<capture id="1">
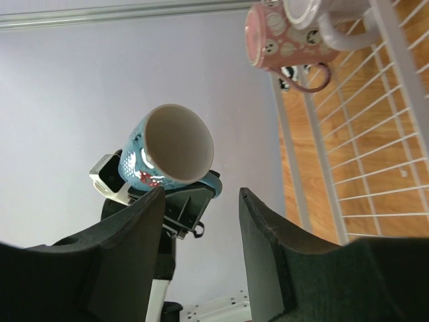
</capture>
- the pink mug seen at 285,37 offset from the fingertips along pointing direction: 10.0 inches
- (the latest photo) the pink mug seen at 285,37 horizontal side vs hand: right
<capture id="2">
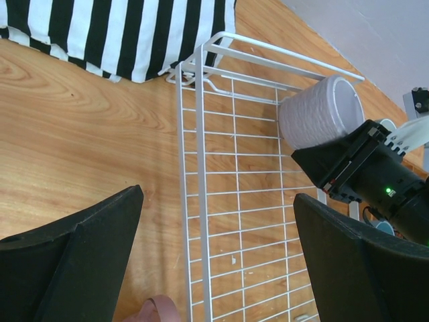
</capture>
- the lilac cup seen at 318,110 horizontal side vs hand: right
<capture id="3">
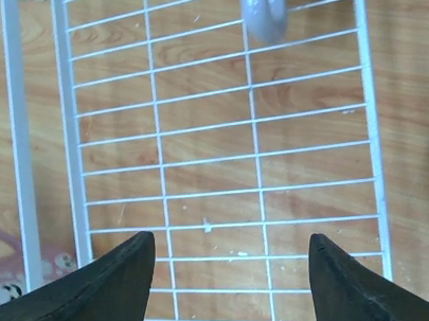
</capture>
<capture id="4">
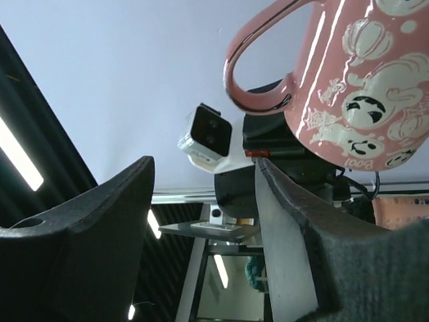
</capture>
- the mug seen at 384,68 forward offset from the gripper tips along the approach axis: 1.3 inches
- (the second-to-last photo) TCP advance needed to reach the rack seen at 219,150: 7.4 inches
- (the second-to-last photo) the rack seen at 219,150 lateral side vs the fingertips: left
